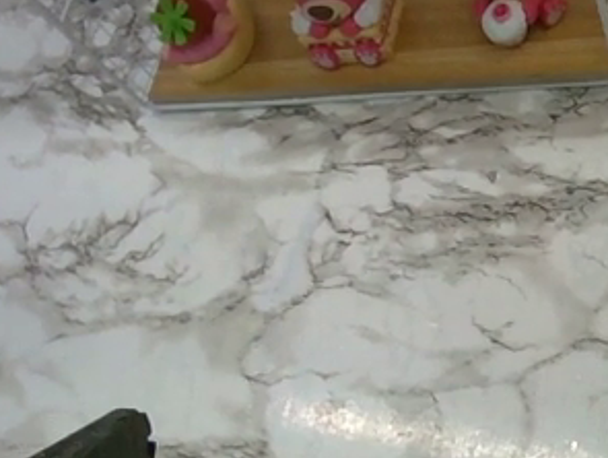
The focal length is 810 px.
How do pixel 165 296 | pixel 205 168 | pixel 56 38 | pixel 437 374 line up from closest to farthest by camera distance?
pixel 437 374, pixel 165 296, pixel 205 168, pixel 56 38

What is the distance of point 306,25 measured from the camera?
45.0 centimetres

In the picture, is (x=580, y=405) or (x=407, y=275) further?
(x=407, y=275)

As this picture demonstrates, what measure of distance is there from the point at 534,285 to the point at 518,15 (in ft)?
0.433

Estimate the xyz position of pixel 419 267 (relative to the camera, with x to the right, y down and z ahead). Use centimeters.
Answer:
(5.8, 1.9, 40.0)

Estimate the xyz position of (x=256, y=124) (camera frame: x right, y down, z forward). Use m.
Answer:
(-0.027, -0.060, 0.498)

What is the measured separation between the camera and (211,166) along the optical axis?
1.641 feet

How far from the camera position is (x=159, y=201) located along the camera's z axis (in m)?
0.509

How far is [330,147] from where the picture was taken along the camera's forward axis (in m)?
0.462

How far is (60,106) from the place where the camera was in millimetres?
596

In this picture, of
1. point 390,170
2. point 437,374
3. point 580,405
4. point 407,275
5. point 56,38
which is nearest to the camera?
point 580,405

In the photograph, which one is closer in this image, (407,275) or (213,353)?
(407,275)

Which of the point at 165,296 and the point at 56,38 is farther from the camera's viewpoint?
the point at 56,38

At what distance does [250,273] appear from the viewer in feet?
1.479

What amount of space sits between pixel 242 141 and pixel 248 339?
0.128 meters

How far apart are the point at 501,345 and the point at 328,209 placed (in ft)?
0.423

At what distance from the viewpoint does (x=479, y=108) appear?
425mm

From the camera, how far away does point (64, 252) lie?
52.9cm

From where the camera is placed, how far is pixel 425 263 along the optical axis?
1.313ft

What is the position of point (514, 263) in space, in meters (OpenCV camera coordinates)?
(0.100, 0.016, 0.376)

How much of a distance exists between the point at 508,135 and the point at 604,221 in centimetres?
7.3

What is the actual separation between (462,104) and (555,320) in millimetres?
135

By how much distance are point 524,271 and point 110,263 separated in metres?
0.256
